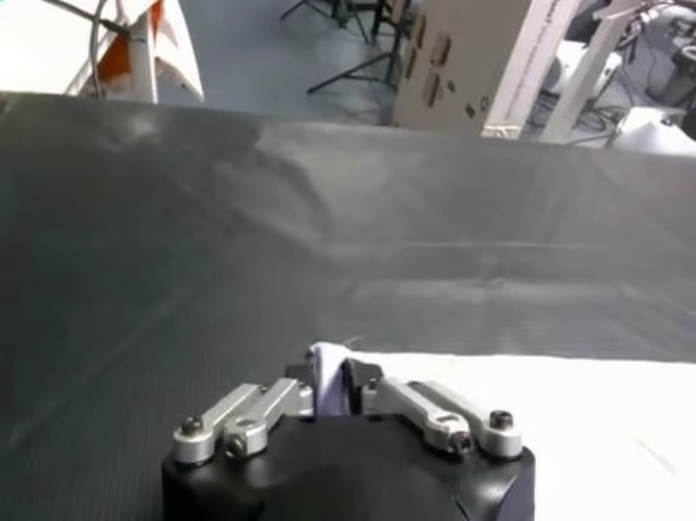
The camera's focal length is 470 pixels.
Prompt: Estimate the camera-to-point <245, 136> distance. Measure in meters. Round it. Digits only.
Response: 0.4

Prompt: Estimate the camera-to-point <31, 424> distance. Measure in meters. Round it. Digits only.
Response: 0.2

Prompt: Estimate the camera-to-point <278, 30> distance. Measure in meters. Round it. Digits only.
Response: 2.7

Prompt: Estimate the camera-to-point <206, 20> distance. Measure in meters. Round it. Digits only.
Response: 2.7

